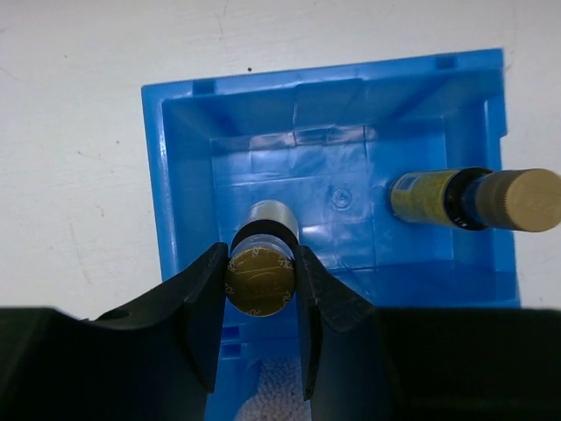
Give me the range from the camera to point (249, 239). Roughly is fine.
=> 14cm
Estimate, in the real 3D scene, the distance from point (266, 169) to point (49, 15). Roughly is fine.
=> 24cm
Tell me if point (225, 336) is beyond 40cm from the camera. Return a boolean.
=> false
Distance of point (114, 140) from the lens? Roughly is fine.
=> 31cm
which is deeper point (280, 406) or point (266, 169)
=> point (266, 169)
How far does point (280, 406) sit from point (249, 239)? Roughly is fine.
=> 12cm
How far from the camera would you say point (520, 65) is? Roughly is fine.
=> 29cm
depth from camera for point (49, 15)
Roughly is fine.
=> 31cm
